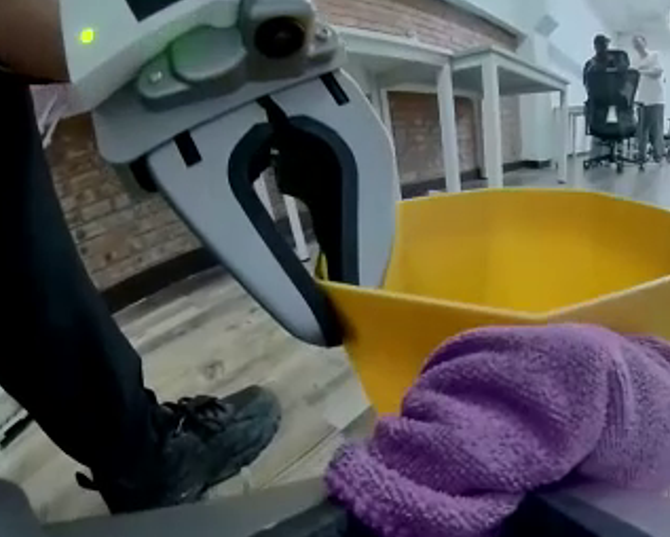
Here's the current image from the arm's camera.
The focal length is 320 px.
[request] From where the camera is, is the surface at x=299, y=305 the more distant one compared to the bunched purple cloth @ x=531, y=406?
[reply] Yes
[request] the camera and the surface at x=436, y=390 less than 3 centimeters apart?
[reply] No
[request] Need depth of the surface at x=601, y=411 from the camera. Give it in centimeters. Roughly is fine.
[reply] Estimated at 5 centimeters.
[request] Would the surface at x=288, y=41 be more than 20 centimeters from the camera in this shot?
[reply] No
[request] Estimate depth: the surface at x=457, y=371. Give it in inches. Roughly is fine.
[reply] 3 inches, roughly.
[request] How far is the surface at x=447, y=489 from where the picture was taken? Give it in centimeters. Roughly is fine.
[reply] Estimated at 6 centimeters.
